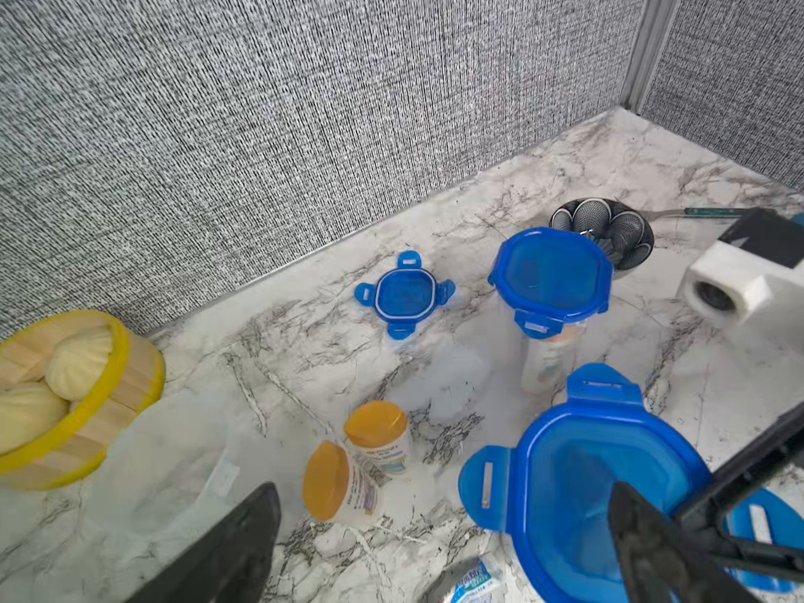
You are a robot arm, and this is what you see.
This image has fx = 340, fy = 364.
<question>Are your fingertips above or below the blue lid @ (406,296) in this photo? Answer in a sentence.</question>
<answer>The fingertips appear below the blue lid @ (406,296) in the photo.</answer>
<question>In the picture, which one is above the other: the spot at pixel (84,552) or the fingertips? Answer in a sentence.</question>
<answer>In the picture, the fingertips are above the spot at pixel (84,552).</answer>
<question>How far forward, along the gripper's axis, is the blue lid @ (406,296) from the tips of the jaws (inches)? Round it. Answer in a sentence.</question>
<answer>The forward offset of the blue lid @ (406,296) from the gripper's fingertips along the approach axis is 12 inches.</answer>
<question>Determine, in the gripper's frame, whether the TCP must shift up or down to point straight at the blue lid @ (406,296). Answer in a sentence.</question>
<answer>For pointing at the blue lid @ (406,296), the required vertical shift in the gripper's own frame is down.</answer>
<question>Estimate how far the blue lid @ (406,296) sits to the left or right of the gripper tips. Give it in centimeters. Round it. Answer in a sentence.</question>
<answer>The arm's lateral step to align the jaws with the blue lid @ (406,296) is 4 centimeters left.</answer>
